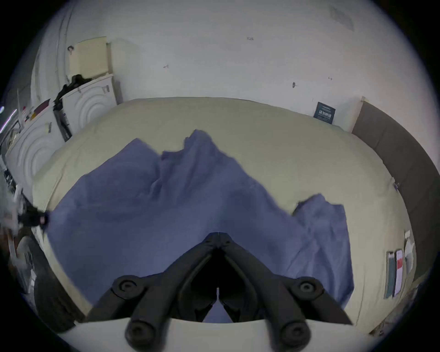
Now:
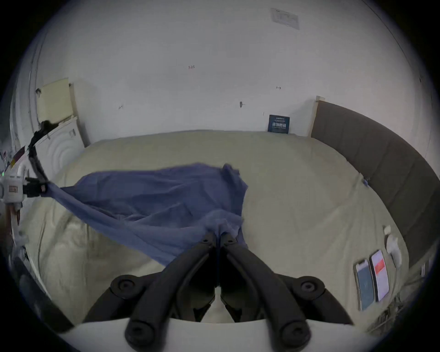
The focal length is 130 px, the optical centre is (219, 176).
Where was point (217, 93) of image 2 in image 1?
[278, 70]
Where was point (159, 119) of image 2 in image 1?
[217, 80]
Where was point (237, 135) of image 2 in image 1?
[291, 110]
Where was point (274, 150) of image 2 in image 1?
[324, 129]
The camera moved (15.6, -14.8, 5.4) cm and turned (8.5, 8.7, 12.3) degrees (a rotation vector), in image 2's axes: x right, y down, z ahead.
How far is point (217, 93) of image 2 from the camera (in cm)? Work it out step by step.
Match in image 1: (278, 70)
Lens distortion: too large to triangulate
Estimated depth ≈ 73.5 cm
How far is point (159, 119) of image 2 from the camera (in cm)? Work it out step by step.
Match in image 1: (217, 80)
Lens distortion: too large to triangulate
Estimated depth ≈ 82.1 cm
